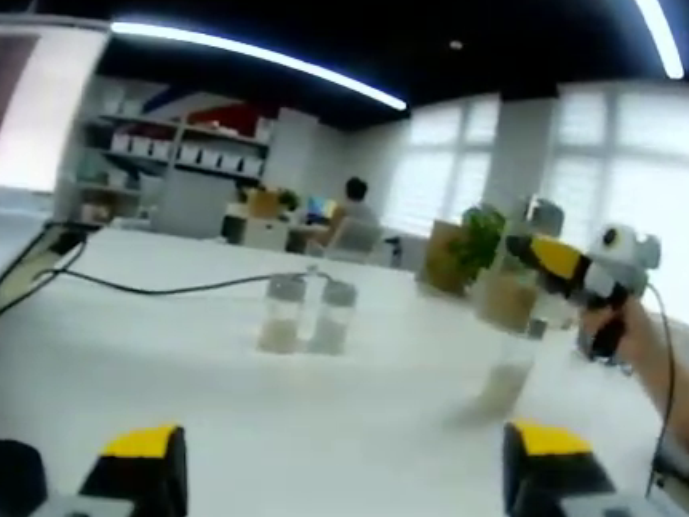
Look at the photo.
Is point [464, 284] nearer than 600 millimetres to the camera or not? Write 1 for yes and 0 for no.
0

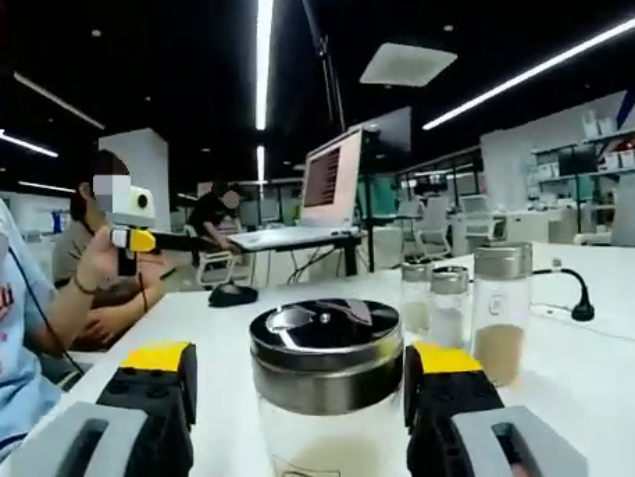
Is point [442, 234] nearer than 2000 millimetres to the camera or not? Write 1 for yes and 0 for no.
0

